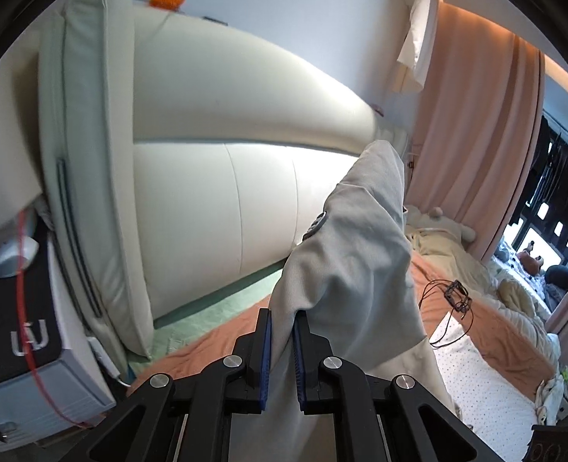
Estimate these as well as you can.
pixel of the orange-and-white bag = no orange-and-white bag in this image
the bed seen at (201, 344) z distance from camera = 16 in
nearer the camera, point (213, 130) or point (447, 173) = point (213, 130)
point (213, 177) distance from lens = 19 in
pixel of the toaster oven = no toaster oven in this image
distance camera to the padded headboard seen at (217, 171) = 19 in
